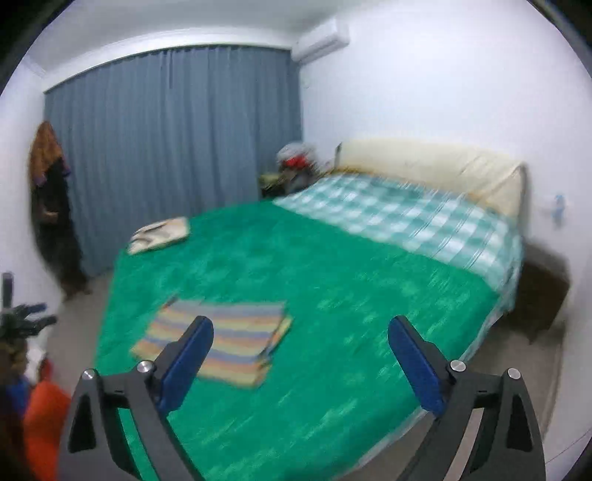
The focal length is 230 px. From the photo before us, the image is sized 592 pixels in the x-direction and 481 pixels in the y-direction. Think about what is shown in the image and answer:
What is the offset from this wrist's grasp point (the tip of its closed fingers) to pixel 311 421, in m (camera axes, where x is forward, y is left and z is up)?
(0.185, -0.024, -0.261)

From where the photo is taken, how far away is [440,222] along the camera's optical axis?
1006 millimetres

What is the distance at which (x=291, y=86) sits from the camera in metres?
2.549

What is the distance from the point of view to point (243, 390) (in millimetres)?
380

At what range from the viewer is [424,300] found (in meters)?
0.588

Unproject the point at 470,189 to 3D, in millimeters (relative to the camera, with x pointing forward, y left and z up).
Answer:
(1033, -1036, 366)

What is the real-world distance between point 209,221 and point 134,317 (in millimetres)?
1012

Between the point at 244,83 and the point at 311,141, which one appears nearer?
the point at 244,83

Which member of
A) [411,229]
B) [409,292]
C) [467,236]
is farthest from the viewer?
[411,229]

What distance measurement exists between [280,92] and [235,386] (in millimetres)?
3171

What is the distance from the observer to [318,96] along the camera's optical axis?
2352mm

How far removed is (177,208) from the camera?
2218 mm

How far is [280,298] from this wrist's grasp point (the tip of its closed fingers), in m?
0.554

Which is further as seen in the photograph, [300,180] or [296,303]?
[300,180]

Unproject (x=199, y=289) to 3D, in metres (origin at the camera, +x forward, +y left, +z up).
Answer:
(0.722, 0.334, -0.134)

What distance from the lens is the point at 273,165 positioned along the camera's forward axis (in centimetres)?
281.0

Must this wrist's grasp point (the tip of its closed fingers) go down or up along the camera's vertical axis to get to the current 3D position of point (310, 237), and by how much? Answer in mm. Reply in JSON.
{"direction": "up", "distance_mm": 101}

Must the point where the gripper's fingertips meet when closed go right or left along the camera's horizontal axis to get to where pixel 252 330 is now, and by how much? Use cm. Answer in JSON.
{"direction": "left", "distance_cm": 11.2}

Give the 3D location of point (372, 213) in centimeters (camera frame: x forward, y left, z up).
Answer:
(131.4, -45.6, 22.5)

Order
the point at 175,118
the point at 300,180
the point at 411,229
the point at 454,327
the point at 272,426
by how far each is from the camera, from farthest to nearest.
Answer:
the point at 300,180
the point at 175,118
the point at 411,229
the point at 454,327
the point at 272,426

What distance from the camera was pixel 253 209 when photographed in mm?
1691

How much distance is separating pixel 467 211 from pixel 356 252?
72.1 cm

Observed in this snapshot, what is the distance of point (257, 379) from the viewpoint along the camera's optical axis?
0.406 meters

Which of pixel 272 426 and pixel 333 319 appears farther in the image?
pixel 333 319

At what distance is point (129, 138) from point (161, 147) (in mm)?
400

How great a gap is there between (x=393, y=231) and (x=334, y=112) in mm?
1842

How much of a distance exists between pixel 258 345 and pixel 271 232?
770 millimetres
